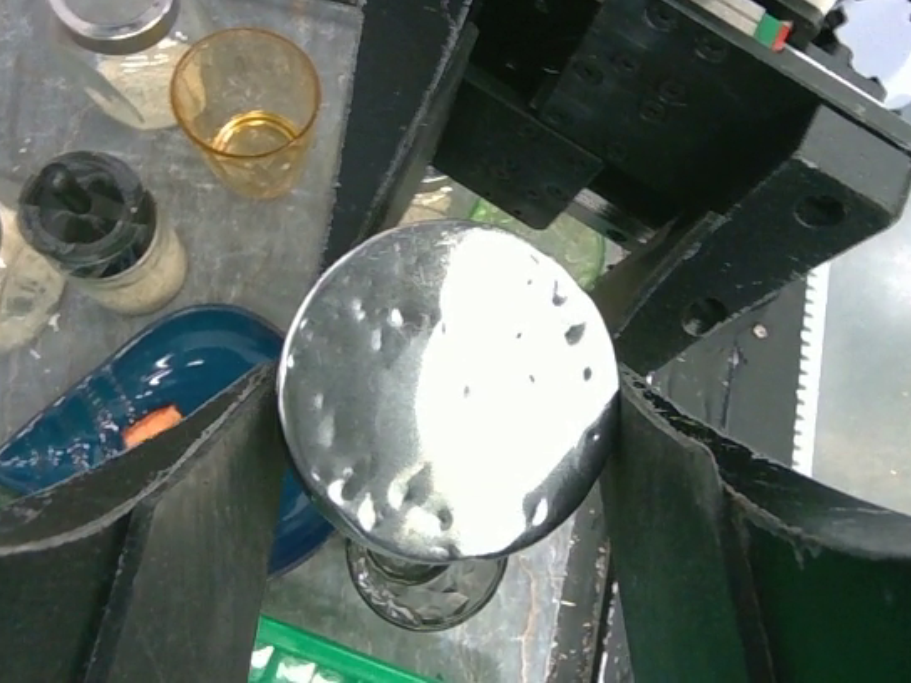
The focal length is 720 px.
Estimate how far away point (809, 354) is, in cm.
52.3
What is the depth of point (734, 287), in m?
0.140
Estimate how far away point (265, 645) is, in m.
0.372
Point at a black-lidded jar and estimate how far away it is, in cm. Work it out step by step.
Pixel: (97, 226)
Edge pixels: (66, 273), (148, 191)
Size in pixels = sqrt((148 - 66)**2 + (273 - 191)**2) = 116 px
Actual size ~ 5.7 cm
Distance = focal length * actual size / size in pixels = 720 * 5.7 / 116 = 35.4 cm
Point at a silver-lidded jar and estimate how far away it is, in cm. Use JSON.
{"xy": [128, 20], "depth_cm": 39.6}
